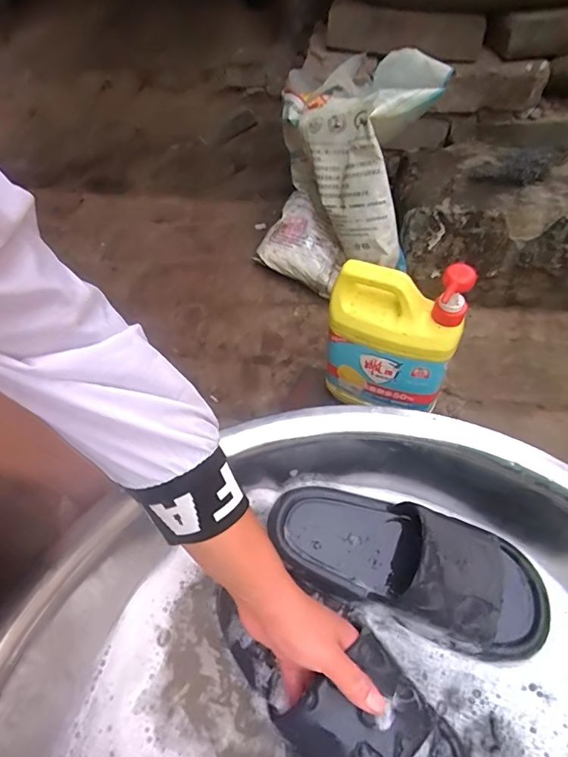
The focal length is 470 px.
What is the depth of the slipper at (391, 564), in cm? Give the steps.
Edge pixels: (272, 504), (550, 625)
True size parallel to the image plane ≈ 28.1 cm
Apparent size = sqrt((550 - 272)^2 + (625 - 504)^2) = 303 px
Depth = focal length * true size / apparent size = 470 * 28.1 / 303 = 43.6 cm
